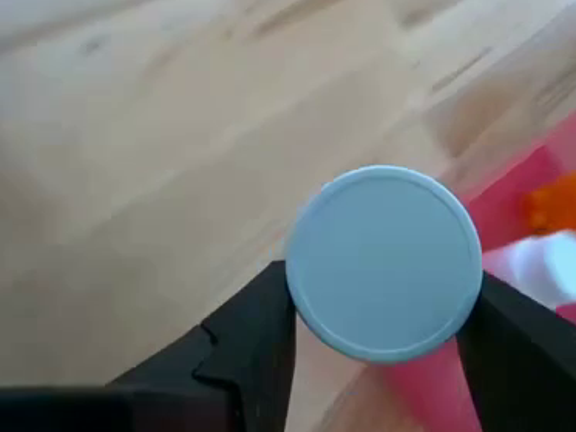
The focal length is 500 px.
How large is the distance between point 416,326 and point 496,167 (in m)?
0.29

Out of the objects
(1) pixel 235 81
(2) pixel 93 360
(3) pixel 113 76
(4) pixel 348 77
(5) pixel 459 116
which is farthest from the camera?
(5) pixel 459 116

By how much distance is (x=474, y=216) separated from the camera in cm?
32.1

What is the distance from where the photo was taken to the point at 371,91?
32.1 cm

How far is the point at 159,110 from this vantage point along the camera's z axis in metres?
0.26

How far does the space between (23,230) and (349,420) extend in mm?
172

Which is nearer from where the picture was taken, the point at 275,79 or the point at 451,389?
the point at 451,389

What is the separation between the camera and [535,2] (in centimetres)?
43.8

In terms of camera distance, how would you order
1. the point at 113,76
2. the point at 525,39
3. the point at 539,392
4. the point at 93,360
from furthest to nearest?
the point at 525,39
the point at 113,76
the point at 93,360
the point at 539,392

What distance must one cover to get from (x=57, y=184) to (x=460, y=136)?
25.3 cm

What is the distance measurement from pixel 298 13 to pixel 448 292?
0.27 m

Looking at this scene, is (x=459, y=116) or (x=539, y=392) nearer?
(x=539, y=392)

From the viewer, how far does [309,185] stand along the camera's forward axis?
0.28 m

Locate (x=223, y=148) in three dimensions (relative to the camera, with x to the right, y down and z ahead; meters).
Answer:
(-0.033, -0.036, 0.269)

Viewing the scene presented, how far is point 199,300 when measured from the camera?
0.793 ft

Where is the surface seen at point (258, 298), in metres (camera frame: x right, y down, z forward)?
(-0.005, 0.014, 0.089)

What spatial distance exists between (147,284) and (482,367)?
176mm

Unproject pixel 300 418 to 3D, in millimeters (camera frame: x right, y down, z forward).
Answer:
(6, 95, 237)

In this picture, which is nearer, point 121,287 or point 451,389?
point 121,287

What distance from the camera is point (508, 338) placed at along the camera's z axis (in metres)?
0.08

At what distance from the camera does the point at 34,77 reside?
0.796 ft

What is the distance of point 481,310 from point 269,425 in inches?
1.64

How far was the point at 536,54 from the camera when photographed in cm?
41.2
